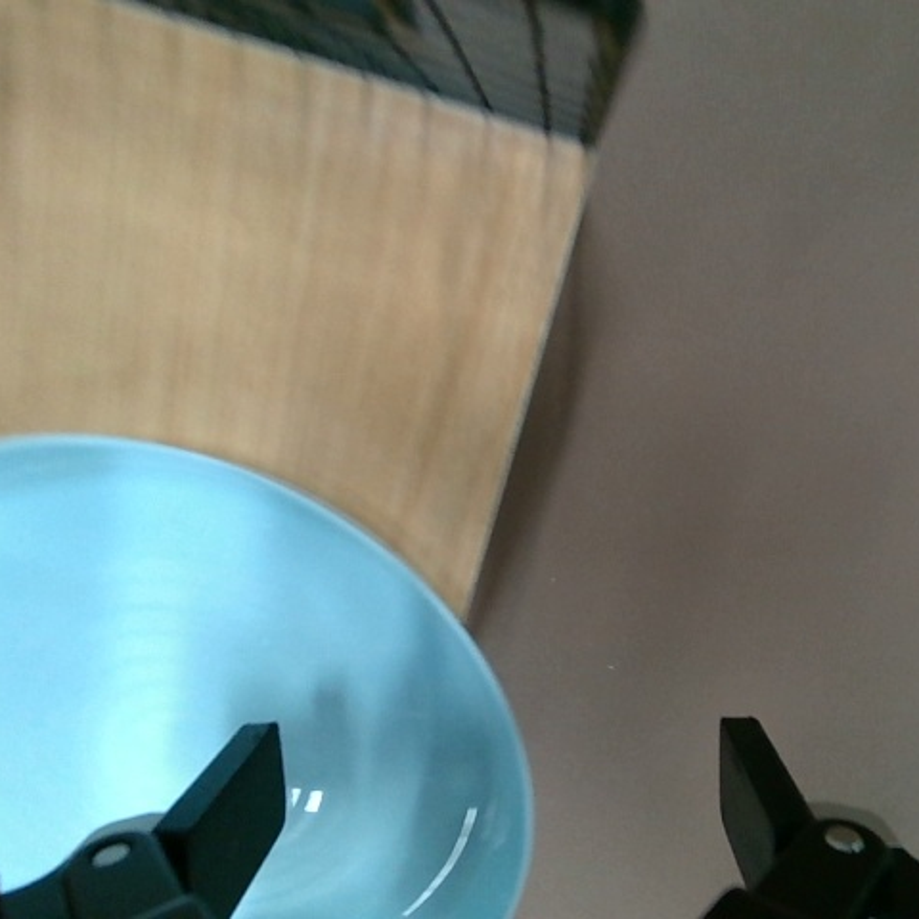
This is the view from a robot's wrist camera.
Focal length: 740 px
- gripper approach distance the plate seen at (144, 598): 1.0 centimetres
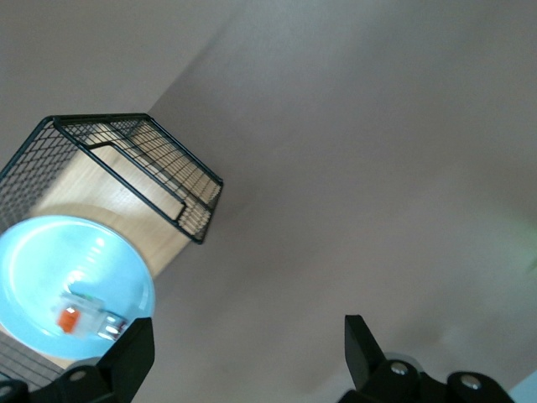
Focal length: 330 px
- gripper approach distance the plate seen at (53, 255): 20.1 centimetres
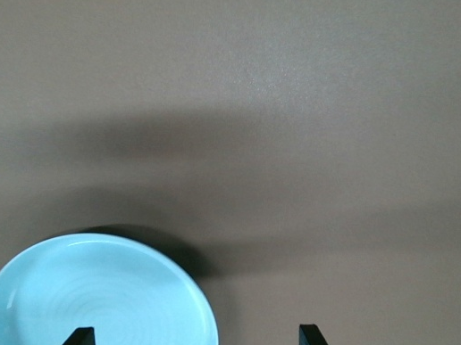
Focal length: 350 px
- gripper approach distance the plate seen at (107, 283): 11.2 centimetres
